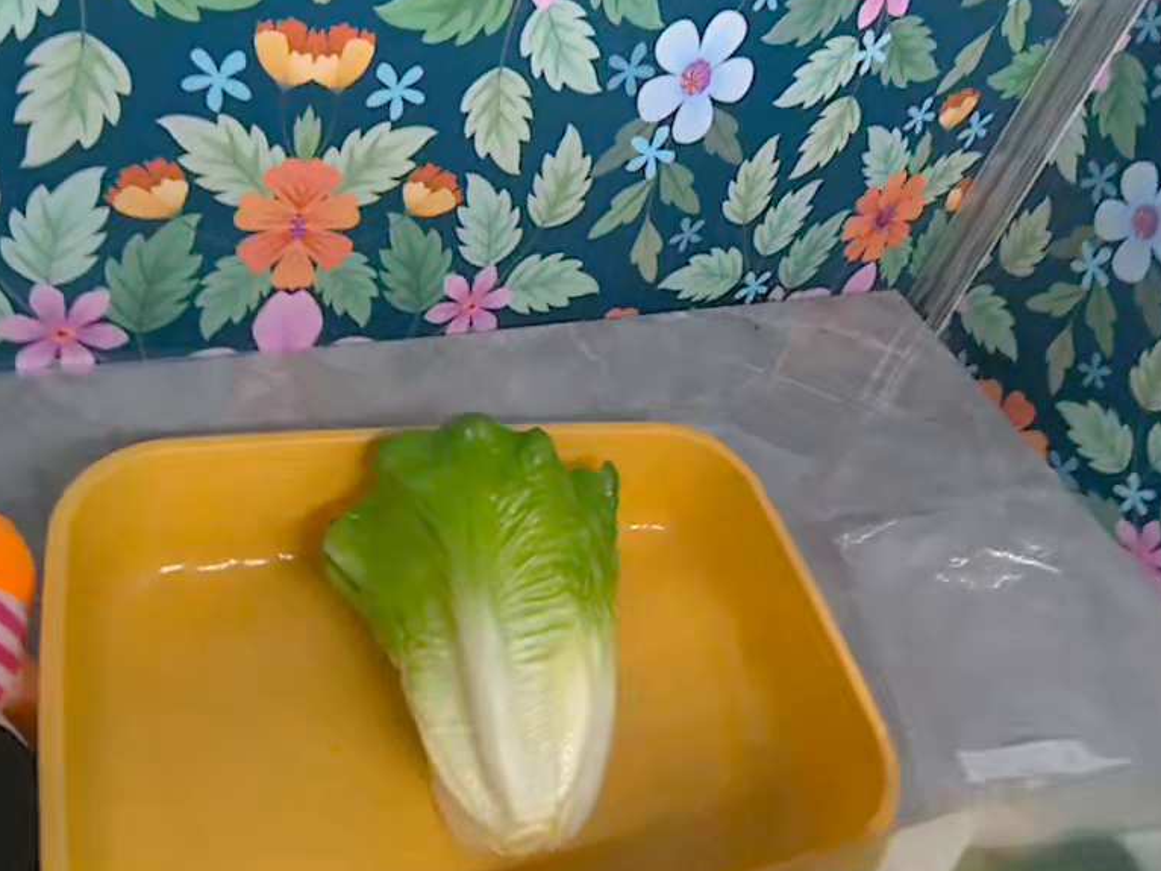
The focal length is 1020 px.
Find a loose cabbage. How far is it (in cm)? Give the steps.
Location: (503, 639)
Opposite edges: (372, 635), (617, 638)
Apparent size = sqrt((617 - 372)**2 + (638 - 635)**2) = 245 px
Real size ~ 11.0 cm
Distance = focal length * real size / apparent size = 1020 * 11.0 / 245 = 45.8 cm
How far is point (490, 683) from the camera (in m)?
0.426
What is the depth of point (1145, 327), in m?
0.811
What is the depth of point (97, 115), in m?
0.500
